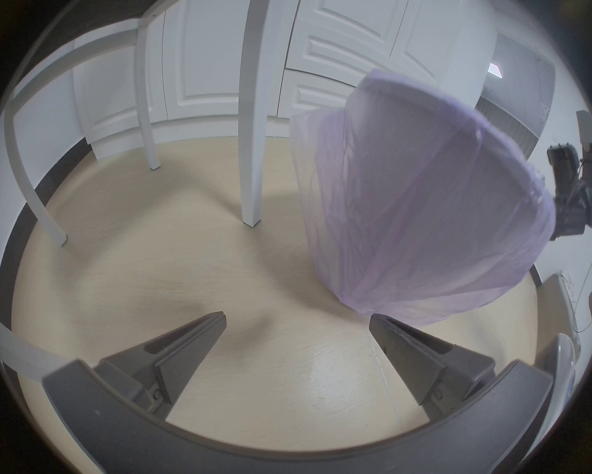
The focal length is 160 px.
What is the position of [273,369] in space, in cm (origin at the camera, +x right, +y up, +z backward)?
(-2.6, -15.9, -15.9)

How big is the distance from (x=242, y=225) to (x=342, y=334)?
0.239 m

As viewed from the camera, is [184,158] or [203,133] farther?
[203,133]

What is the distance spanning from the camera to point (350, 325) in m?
0.208

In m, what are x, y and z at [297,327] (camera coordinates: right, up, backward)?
(0.003, -0.119, -0.196)

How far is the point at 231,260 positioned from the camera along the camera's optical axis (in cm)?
23.5

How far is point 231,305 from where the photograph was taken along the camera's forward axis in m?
0.196

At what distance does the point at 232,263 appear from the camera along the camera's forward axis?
0.758 feet

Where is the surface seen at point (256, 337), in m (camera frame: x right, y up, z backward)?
(-0.048, -0.125, -0.179)

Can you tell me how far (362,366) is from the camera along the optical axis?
17.5 cm

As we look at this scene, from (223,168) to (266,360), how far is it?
0.430 m

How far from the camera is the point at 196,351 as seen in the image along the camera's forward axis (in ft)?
0.201

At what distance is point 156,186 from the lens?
0.301 meters

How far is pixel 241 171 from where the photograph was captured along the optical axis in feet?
0.676

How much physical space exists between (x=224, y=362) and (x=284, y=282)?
13.4cm

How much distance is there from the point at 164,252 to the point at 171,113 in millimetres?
530

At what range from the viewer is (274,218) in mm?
303

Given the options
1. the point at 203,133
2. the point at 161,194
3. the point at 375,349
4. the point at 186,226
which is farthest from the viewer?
the point at 203,133

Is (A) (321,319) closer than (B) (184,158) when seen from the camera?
Yes

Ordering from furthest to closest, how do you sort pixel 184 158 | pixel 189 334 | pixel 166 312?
pixel 184 158
pixel 166 312
pixel 189 334

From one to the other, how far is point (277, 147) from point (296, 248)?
0.427m

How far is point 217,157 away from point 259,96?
36.1 cm

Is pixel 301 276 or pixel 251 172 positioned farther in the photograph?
pixel 301 276
